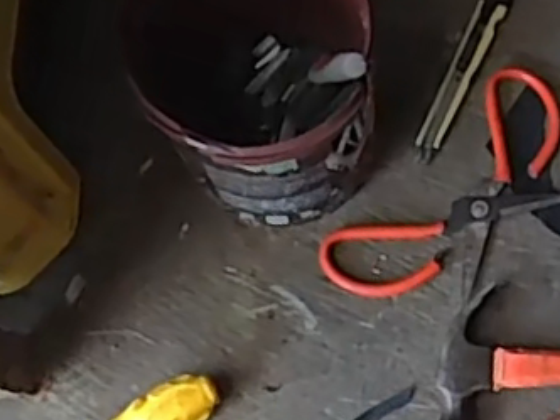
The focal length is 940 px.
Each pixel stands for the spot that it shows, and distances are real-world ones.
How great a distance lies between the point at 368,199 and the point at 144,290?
16.3 cm

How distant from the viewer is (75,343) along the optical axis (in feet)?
2.073

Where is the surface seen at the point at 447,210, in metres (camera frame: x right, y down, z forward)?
(0.113, 0.000, 0.625)

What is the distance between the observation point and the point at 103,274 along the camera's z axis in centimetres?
64.4

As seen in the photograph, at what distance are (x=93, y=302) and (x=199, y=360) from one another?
0.273 feet

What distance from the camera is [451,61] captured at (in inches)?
26.39

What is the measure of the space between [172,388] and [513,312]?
22.0cm

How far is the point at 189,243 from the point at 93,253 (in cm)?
6.6

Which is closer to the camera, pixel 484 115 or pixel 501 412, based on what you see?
pixel 501 412

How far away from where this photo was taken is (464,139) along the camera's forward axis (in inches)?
25.23

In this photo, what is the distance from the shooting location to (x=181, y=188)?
0.656 meters

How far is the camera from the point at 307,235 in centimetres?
63.5

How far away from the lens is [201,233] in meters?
0.642

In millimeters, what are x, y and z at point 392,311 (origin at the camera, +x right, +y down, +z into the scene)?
(73, 66, 608)

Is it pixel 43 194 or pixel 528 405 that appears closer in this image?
pixel 528 405

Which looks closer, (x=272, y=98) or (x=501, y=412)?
(x=501, y=412)

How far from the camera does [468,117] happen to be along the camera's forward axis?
25.43 inches

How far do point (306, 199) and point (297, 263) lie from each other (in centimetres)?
5.2

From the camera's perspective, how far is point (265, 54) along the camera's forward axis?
2.084ft

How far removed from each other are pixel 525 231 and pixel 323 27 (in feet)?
0.623

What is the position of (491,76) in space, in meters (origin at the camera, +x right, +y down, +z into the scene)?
(0.149, -0.094, 0.651)
